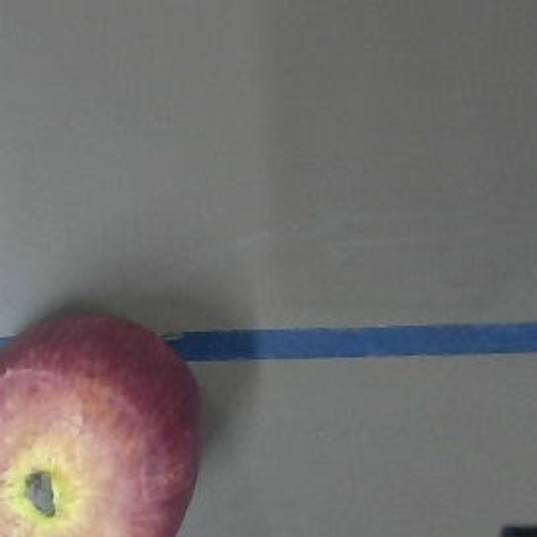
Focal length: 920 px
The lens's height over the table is 11.7in.
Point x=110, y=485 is 2.5in above the table.
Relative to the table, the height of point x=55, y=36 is 0.0in.
